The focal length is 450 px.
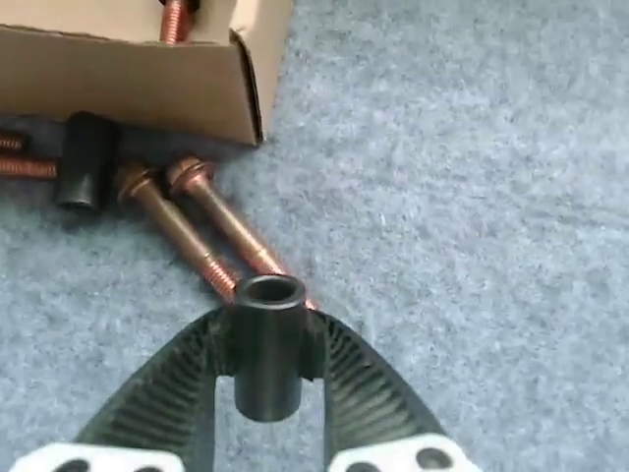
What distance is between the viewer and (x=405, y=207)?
17.4cm

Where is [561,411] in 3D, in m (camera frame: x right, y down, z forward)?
(0.090, 0.065, 0.158)

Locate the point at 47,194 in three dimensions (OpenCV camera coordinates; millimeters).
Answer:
(-99, -13, 171)

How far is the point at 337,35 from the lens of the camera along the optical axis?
191 millimetres

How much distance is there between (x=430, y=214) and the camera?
0.569ft

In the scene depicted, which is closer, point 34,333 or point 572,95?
point 34,333

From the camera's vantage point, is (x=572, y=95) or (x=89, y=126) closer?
(x=89, y=126)

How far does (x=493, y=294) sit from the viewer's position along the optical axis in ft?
0.55

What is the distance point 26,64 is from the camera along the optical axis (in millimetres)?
135

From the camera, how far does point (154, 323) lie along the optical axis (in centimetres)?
16.1

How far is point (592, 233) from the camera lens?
0.570 feet

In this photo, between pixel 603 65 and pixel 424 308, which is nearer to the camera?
pixel 424 308

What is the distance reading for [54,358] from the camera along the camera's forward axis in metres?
0.16

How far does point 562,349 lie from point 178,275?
143 millimetres

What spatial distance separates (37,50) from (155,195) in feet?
0.18

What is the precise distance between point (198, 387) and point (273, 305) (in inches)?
0.97

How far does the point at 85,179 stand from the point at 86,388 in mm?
73
